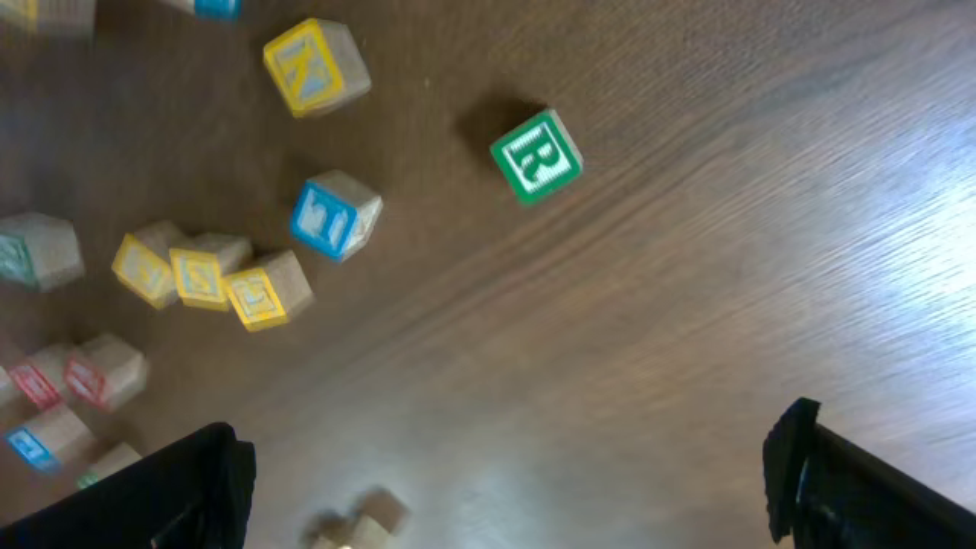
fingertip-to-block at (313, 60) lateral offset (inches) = left 3.0
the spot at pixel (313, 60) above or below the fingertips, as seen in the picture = above
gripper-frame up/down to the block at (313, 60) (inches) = up 2.6
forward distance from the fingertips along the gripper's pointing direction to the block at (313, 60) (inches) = 6.6
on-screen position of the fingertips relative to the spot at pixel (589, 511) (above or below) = above
